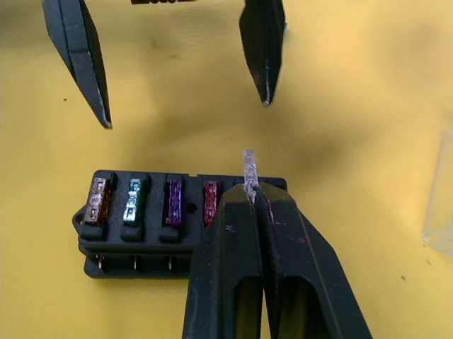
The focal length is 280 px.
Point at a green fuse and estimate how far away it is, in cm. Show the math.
Location: (136, 200)
Endpoints: (131, 225), (138, 179)
Span in pixels = √((138 − 131)² + (225 − 179)²) = 47 px
Actual span ≈ 2.1 cm
Distance = focal length × actual span ÷ span in pixels = 280 × 2.1 ÷ 47 = 12.5 cm
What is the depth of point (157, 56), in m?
0.200
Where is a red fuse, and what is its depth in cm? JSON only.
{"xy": [211, 186], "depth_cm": 12.5}
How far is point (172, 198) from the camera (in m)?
0.122
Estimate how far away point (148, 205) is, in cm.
12.3
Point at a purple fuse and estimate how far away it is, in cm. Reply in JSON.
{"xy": [173, 220], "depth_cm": 11.6}
